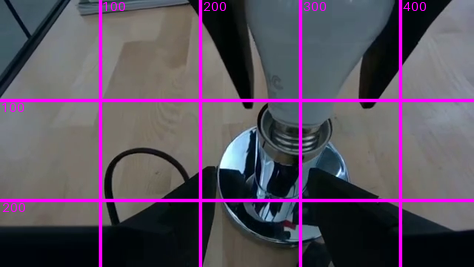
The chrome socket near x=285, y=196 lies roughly six centimetres from the fingertips.
